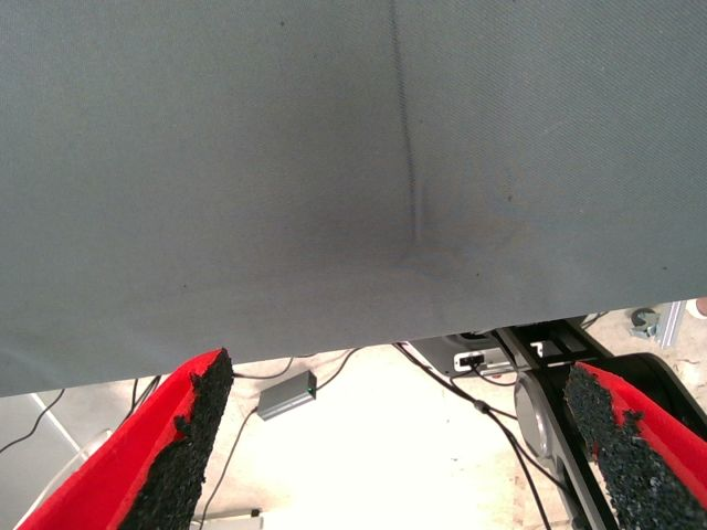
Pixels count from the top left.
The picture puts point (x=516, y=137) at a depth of 198 mm.
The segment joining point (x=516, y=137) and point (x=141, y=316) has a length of 217 mm.
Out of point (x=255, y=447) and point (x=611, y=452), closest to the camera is point (x=611, y=452).
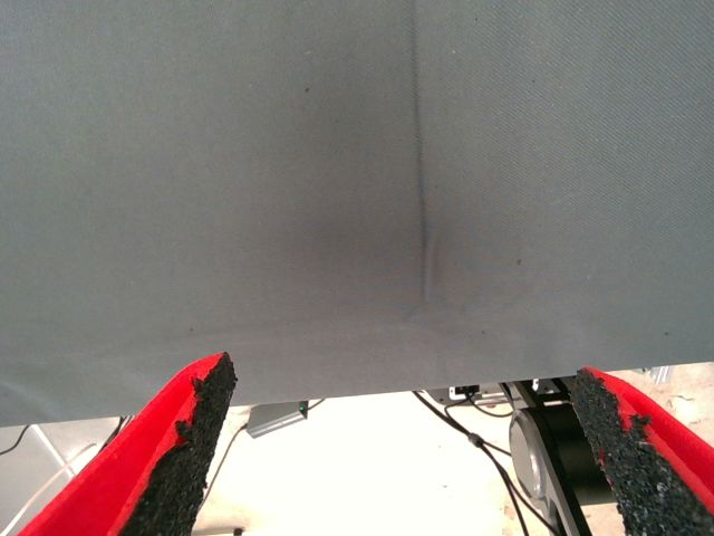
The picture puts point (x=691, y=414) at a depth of 1492 mm.
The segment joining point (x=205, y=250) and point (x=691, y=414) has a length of 1837 mm.
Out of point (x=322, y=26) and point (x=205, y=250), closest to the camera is point (x=322, y=26).
